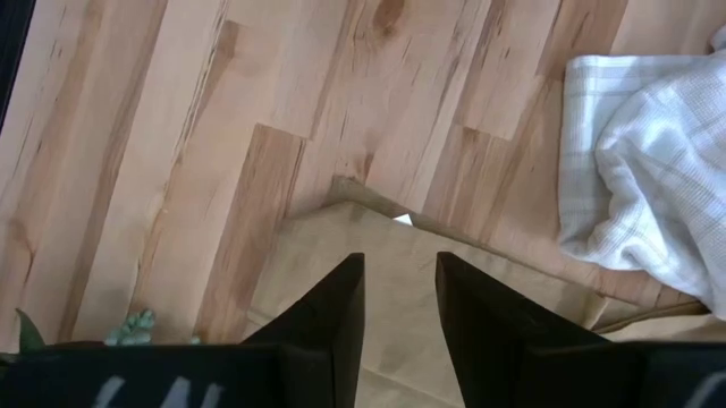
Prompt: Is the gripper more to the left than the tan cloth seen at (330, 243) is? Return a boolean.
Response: false

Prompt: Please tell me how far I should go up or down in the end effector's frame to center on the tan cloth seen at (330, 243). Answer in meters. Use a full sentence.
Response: The up/down offset of the tan cloth seen at (330, 243) from the tool axis, in the gripper's own frame, is 0.063 m down.

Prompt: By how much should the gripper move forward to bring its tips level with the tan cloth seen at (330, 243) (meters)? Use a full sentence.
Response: The along-axis distance from the fingertips to the tan cloth seen at (330, 243) works out to 0.142 m.

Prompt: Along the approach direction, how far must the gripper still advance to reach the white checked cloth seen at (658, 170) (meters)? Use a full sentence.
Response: The approach-axis offset between the TCP and the white checked cloth seen at (658, 170) is 0.124 m.

